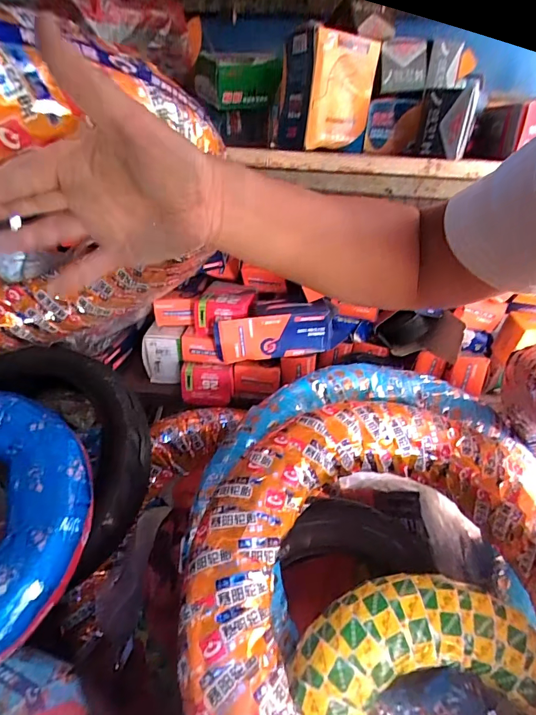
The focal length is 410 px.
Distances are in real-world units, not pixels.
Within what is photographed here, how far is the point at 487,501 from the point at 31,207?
52.2 centimetres

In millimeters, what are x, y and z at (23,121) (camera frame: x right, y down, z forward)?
(-135, -131, 227)

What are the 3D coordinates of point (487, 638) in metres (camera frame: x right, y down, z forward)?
(0.224, 0.287, 0.419)

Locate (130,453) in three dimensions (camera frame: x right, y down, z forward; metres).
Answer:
(-0.174, 0.122, 0.518)

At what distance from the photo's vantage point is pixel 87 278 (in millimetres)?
299

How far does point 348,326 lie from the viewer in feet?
2.23

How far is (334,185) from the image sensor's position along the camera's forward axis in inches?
19.39

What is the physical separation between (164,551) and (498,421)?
1.653ft

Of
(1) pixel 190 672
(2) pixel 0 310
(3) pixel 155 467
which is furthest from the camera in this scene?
(3) pixel 155 467

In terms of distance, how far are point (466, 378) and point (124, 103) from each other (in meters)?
0.63

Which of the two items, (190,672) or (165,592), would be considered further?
(165,592)

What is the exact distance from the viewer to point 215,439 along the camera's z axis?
64.0 centimetres

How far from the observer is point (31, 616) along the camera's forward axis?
0.39 m

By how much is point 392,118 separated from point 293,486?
0.46 m

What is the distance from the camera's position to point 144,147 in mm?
225

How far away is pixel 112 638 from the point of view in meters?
0.56

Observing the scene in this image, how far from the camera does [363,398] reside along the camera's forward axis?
1.853 feet

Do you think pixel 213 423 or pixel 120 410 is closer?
pixel 120 410

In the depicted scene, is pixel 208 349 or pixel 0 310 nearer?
pixel 0 310

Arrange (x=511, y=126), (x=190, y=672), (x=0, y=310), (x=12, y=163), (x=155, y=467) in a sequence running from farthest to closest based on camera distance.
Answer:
(x=155, y=467), (x=0, y=310), (x=511, y=126), (x=190, y=672), (x=12, y=163)

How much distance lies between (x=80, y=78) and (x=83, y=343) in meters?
0.52

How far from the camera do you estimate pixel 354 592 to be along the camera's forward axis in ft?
1.48

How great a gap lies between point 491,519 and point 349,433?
18.8cm
